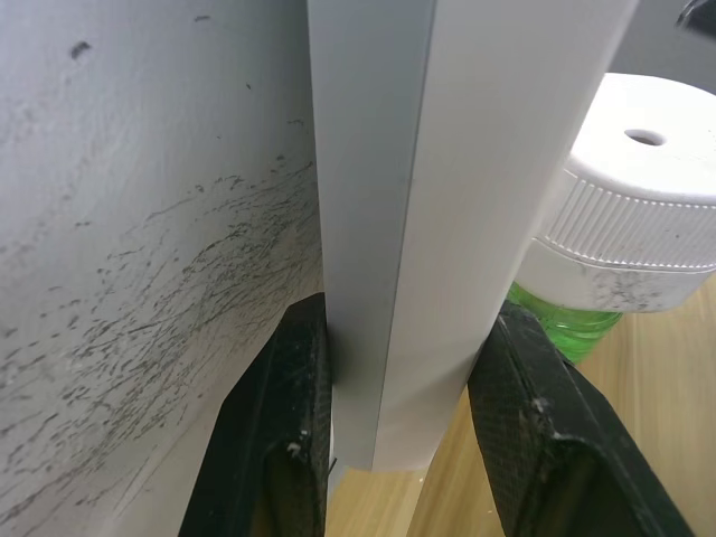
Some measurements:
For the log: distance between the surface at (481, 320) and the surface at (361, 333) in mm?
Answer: Roughly 19 mm in a straight line.
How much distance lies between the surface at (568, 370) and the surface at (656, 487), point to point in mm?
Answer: My estimate is 18 mm.
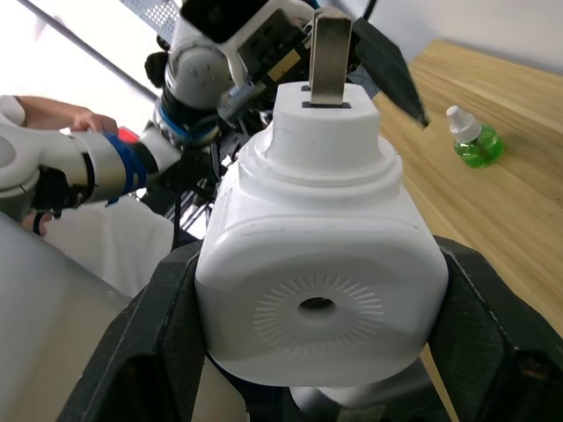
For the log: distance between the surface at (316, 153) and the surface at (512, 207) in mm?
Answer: Roughly 337 mm in a straight line.
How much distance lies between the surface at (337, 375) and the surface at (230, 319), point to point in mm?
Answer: My estimate is 36 mm.
